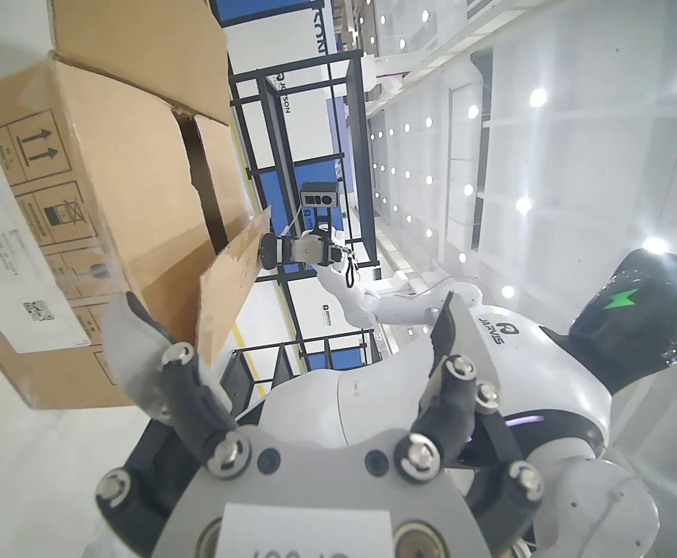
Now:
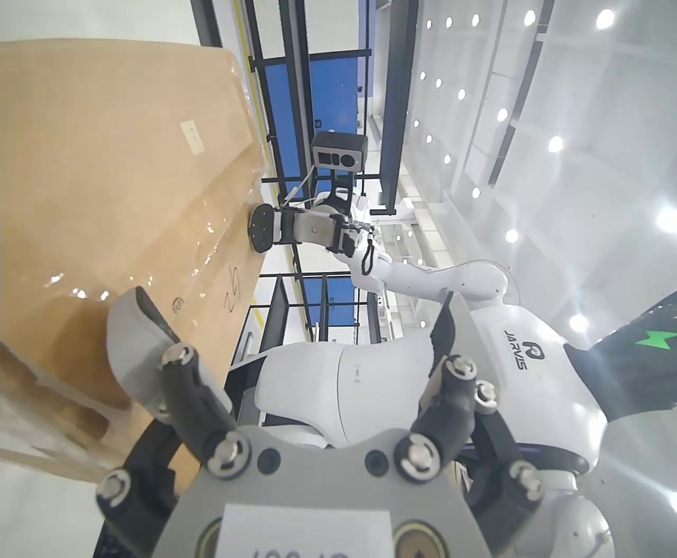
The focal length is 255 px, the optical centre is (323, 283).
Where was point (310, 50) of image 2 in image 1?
[293, 158]
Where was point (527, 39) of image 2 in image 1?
[475, 128]
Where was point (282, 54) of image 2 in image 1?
[272, 163]
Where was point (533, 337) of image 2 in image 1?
[505, 320]
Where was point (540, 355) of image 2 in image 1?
[514, 331]
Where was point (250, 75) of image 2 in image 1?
[248, 181]
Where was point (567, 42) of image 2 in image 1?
[509, 123]
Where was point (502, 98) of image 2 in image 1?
[465, 177]
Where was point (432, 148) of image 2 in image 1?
[414, 226]
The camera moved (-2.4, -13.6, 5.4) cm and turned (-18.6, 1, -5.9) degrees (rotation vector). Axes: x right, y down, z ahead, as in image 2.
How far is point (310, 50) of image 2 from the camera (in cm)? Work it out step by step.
Same point in image 1: (293, 158)
Lens distortion: too large to triangulate
Depth ~ 225.0 cm
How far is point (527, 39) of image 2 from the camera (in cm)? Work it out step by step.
Same point in image 1: (475, 128)
Lens distortion: too large to triangulate
Depth ~ 334.7 cm
